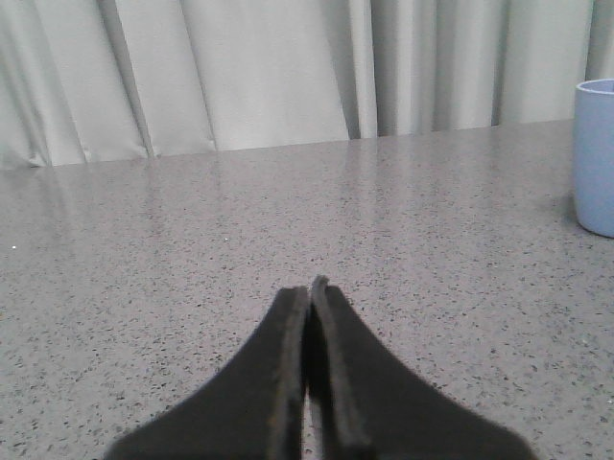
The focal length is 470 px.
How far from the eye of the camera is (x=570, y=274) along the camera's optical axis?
299mm

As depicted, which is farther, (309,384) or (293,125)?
(293,125)

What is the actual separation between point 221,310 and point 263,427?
0.236 meters

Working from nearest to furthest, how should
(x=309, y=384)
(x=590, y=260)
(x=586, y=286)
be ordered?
(x=309, y=384) < (x=586, y=286) < (x=590, y=260)

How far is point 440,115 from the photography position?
2.368 feet

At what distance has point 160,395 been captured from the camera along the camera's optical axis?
226mm

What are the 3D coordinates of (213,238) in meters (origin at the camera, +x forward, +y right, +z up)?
(0.393, -0.079, -0.025)

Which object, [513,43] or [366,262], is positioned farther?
[513,43]

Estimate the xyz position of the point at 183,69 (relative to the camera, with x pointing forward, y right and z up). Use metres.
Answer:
(0.628, -0.165, 0.185)

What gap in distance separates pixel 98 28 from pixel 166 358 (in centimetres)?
50.1

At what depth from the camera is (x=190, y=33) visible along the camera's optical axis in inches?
24.80

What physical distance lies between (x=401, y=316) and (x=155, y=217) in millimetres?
274

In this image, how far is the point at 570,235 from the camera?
350 millimetres

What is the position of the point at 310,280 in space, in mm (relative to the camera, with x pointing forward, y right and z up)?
(317, 2, -48)

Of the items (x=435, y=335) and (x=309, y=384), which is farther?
(x=435, y=335)

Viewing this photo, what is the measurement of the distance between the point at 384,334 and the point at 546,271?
4.93 inches

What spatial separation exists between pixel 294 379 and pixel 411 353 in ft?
0.571

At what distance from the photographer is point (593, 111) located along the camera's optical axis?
0.318m

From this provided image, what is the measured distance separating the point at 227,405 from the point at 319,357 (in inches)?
1.18

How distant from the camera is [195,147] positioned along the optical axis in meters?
0.671

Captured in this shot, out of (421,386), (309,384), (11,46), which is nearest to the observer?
(421,386)

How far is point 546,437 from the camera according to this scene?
0.188 meters

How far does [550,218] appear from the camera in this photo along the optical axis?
0.381m
